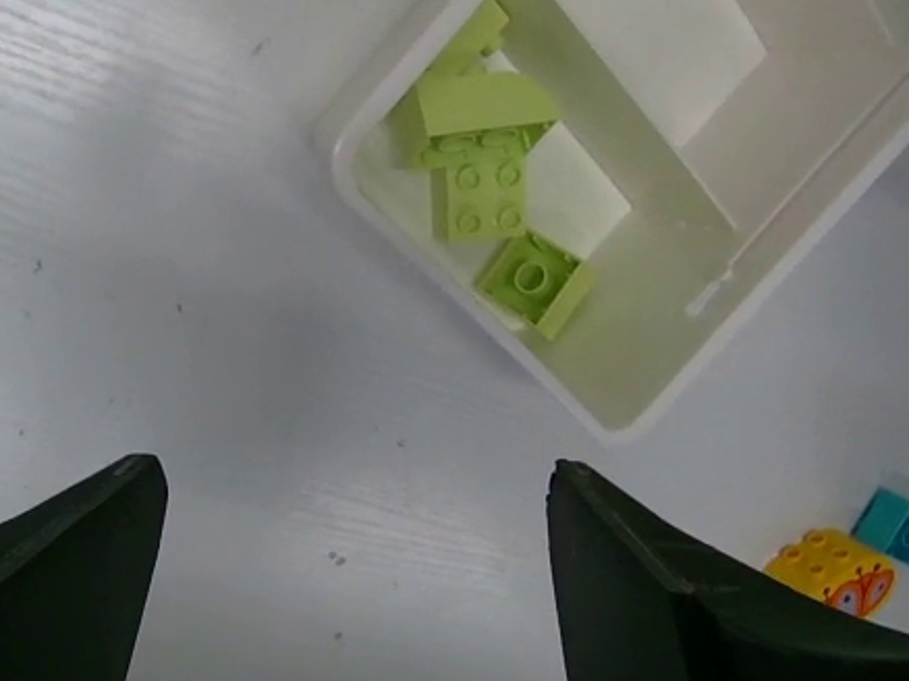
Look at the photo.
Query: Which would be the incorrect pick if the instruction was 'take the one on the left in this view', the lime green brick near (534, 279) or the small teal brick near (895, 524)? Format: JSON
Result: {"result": "the small teal brick"}
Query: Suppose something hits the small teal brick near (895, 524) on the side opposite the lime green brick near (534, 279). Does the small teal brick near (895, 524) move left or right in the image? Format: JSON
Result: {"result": "left"}
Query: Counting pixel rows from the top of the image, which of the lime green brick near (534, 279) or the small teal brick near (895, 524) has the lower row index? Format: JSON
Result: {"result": "the lime green brick"}
